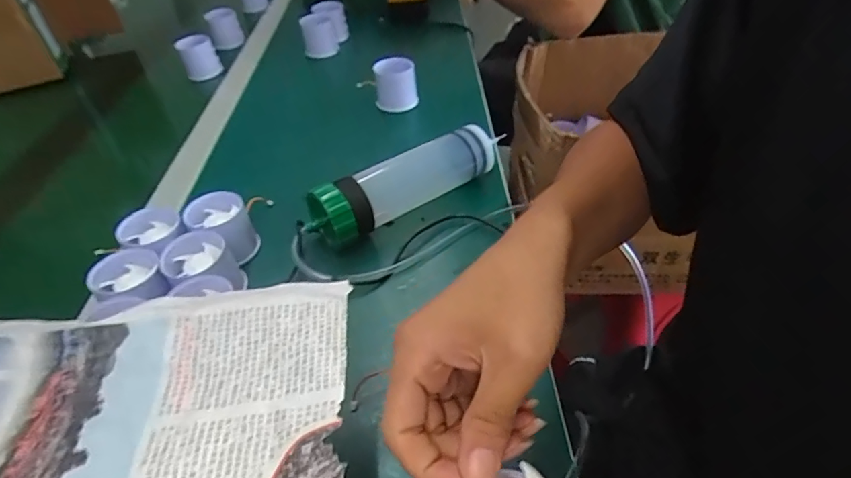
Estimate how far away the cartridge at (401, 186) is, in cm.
48.9
